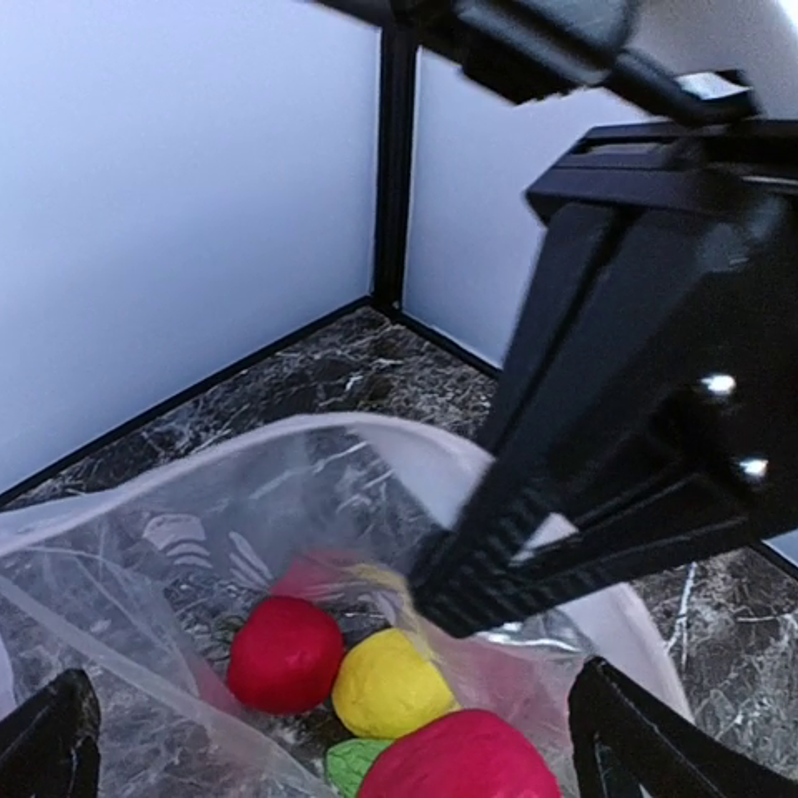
How far away along the pointing direction is the green fruit at (349, 760) from the gripper fingertips? Tell me briefly.
That'd be 12.6 cm.
In the approach direction, what's the distance between the fingertips and the red ball at (288, 652)? Tell me briefly.
Around 16.2 cm to go.
Q: lateral offset of the green fruit at (349, 760) from the end effector's fingertips. Tell me briefly.
1.3 cm right, approximately.
Exercise: find the lateral displacement from the fingertips to the red ball at (288, 652). Tell me briefly.
I'd say 2.4 cm left.
